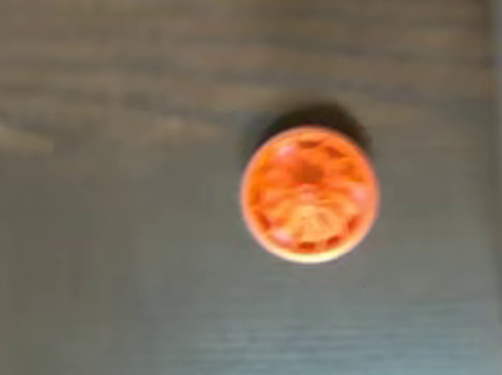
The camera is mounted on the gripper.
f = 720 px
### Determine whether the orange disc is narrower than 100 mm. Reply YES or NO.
YES

